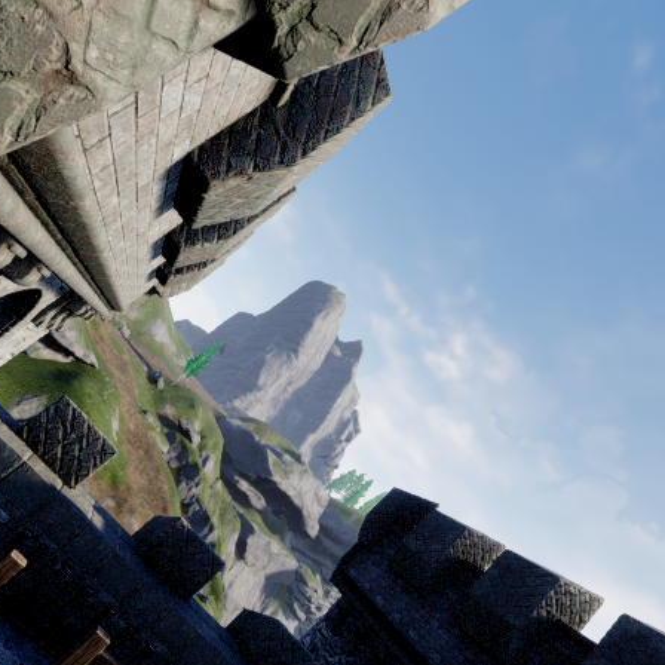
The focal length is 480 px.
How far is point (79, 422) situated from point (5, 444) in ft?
3.83

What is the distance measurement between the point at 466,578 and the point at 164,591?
6304mm

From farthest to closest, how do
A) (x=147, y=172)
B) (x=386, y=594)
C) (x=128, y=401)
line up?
(x=128, y=401), (x=386, y=594), (x=147, y=172)

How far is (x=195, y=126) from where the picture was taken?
3174 mm

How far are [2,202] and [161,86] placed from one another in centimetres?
97

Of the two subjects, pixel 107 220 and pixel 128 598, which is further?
pixel 128 598

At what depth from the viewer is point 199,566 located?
849 centimetres

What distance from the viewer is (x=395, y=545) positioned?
12249 mm

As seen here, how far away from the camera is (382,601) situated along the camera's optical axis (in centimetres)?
1081

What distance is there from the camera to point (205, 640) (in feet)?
25.8

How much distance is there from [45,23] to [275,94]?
240cm

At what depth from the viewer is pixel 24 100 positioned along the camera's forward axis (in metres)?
1.58

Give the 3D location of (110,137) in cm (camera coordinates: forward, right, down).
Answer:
(241, -111, -95)

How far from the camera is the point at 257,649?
885cm

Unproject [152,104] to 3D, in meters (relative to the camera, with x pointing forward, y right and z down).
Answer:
(2.42, -0.90, -1.11)

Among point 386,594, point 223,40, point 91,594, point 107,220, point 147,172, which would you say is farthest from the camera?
point 386,594

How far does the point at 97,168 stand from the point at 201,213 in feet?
5.58

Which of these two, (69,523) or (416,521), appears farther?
(416,521)

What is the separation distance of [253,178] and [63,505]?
20.8ft

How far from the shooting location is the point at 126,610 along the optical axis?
7414 millimetres

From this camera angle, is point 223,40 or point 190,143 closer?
point 223,40

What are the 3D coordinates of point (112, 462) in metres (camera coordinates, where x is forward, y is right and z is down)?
(39.81, -19.38, 11.46)

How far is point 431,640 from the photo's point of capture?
9189 mm
